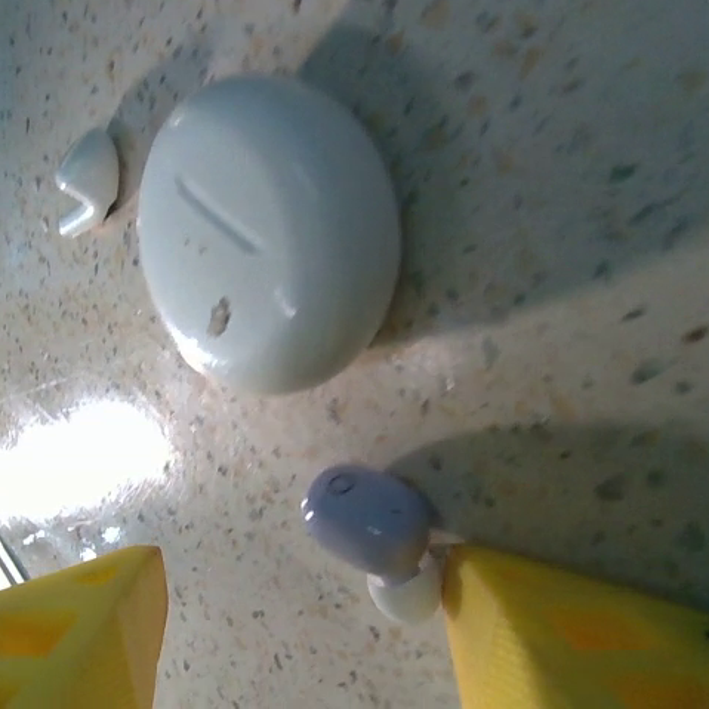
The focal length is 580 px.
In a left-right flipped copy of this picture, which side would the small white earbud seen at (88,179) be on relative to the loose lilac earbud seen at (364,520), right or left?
right
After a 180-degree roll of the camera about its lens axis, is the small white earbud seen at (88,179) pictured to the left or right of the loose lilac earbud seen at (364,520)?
right
